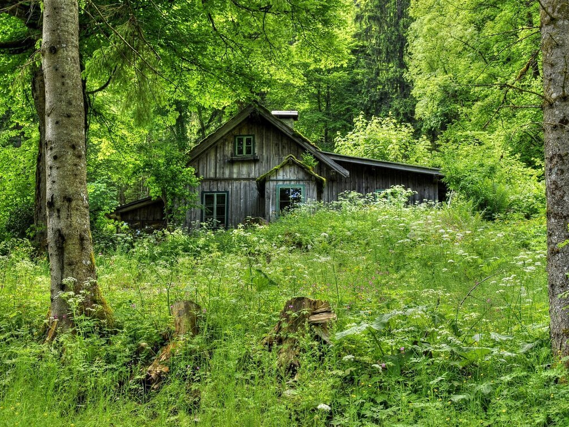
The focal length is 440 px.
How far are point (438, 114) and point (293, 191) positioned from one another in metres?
14.1

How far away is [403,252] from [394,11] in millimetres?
27511

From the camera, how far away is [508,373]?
358 centimetres

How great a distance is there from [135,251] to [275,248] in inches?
146

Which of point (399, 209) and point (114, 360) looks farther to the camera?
point (399, 209)

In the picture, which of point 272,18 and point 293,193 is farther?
point 293,193

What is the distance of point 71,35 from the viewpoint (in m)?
5.04

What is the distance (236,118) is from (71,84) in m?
14.1

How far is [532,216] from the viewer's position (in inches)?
562

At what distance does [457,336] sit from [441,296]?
114cm

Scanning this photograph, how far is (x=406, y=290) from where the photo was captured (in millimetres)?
5170

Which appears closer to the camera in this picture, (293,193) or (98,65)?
(98,65)

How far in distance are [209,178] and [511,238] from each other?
12.9 m

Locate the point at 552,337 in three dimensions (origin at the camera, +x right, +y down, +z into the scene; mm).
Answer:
(2291, 1057, 3679)

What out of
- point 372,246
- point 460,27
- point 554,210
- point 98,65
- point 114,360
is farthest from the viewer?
point 460,27

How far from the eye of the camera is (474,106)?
23336 millimetres

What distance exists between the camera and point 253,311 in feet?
15.9

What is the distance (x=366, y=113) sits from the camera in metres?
32.8

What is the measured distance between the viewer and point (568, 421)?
9.39 feet

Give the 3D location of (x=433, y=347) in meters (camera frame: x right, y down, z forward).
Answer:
(1.28, 1.16, 3.74)

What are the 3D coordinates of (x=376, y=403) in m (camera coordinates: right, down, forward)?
(0.75, 1.54, 3.51)

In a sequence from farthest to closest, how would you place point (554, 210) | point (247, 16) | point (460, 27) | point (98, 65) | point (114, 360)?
point (460, 27), point (247, 16), point (98, 65), point (114, 360), point (554, 210)

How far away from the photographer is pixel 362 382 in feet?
12.0
